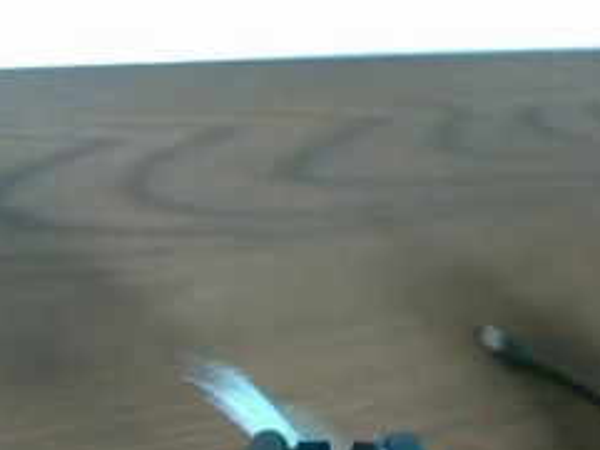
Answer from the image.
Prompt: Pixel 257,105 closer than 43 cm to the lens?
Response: no

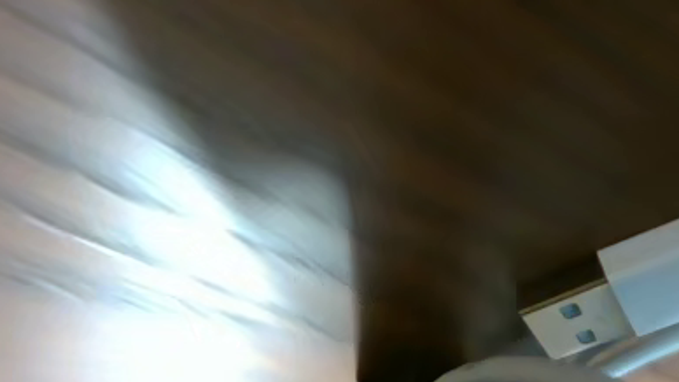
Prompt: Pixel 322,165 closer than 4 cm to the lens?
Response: no

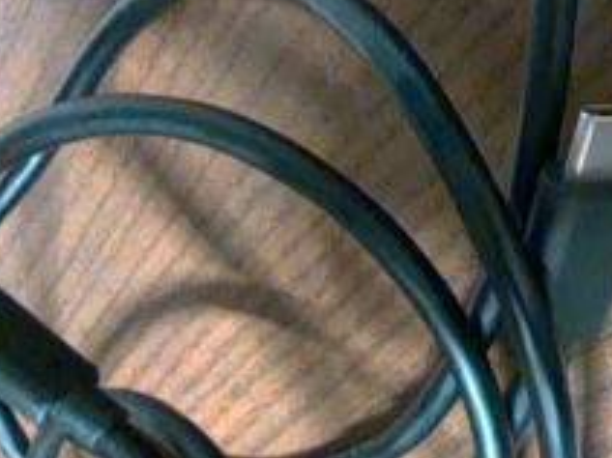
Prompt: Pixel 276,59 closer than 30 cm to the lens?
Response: yes

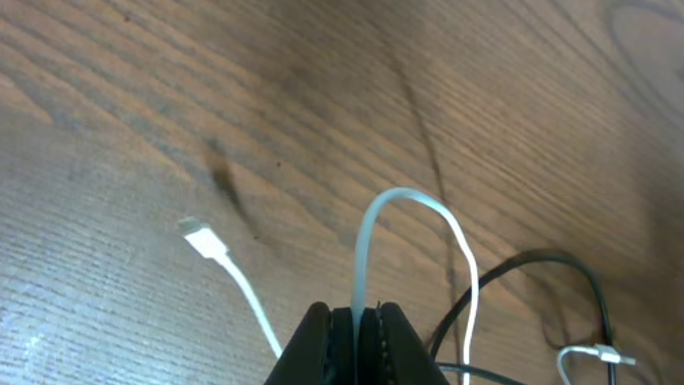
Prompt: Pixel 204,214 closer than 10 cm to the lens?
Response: no

